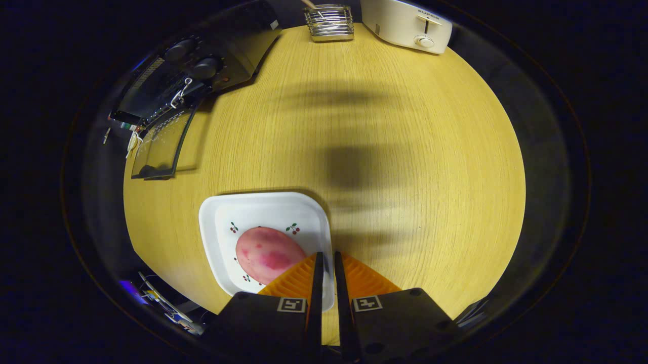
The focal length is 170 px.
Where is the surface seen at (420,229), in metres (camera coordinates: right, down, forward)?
(0.097, 0.049, 0.152)

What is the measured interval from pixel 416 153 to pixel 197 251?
33.2cm

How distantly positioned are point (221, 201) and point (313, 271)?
5.31 inches

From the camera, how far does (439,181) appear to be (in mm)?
152

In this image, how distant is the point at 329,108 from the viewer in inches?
6.51

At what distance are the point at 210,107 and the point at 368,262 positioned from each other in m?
0.328

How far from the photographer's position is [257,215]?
0.163 metres

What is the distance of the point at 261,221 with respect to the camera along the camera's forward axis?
163mm

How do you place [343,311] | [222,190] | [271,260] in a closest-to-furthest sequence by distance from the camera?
[343,311], [271,260], [222,190]

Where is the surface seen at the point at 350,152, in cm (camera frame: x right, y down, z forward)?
(2.2, -4.2, 16.2)

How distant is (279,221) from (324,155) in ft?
0.295

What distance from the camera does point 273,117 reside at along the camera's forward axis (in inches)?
6.74

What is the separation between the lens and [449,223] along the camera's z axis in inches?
5.87

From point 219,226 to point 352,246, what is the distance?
0.161 m

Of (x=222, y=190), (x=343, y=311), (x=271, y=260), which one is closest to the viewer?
(x=343, y=311)

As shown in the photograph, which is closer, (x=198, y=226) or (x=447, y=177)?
(x=447, y=177)

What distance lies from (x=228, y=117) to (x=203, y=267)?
0.265 m

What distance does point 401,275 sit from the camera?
0.152m

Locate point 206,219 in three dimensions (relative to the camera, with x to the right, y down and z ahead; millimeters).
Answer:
(-149, 42, 160)

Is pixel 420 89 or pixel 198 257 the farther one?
pixel 198 257

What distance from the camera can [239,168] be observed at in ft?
0.567

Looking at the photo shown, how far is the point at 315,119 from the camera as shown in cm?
16.6

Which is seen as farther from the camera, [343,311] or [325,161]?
[325,161]
